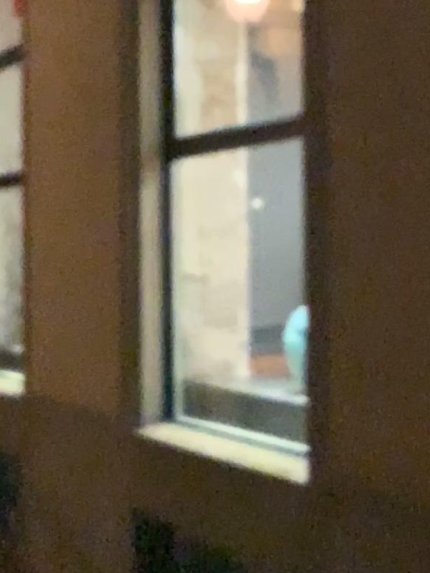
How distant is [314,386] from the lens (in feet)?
15.1

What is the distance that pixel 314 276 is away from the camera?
4552mm

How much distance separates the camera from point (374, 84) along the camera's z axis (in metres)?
4.16

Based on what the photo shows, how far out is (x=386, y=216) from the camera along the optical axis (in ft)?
13.5

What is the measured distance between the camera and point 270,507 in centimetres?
489

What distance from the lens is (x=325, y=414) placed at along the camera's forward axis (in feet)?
14.8

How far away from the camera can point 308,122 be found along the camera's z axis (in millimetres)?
4559
